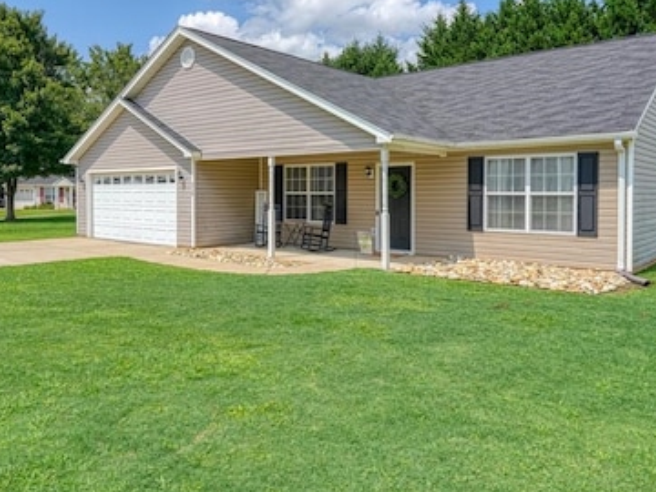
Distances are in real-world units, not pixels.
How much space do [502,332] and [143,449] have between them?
4.10m

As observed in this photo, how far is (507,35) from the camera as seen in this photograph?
26.6m

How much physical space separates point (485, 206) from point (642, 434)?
26.6ft

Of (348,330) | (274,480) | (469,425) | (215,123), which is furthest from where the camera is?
(215,123)

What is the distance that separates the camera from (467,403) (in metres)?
4.24

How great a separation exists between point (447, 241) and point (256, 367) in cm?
796

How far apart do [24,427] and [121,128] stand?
13.3 metres

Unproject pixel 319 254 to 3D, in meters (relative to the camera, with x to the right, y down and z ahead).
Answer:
(-0.21, 0.16, 13.08)

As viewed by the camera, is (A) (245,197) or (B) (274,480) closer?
(B) (274,480)

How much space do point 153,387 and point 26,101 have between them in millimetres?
22930

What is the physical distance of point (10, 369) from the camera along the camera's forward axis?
15.7ft

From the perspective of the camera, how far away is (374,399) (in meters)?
4.30

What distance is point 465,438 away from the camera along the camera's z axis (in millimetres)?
3682

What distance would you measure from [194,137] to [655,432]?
40.3 feet

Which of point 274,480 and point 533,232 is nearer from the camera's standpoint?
point 274,480

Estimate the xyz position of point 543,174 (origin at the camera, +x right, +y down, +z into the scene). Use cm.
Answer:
(417, -142, 1085)

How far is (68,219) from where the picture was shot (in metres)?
27.6

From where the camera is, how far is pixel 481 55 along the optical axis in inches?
1081

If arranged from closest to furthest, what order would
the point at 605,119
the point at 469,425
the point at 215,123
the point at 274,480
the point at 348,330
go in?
the point at 274,480 < the point at 469,425 < the point at 348,330 < the point at 605,119 < the point at 215,123

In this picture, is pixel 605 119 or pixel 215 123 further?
pixel 215 123

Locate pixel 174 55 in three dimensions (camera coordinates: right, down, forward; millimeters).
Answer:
(-4173, -5164, 14448)

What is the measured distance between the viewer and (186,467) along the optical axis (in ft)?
10.7

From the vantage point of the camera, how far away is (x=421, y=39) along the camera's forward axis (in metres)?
30.8
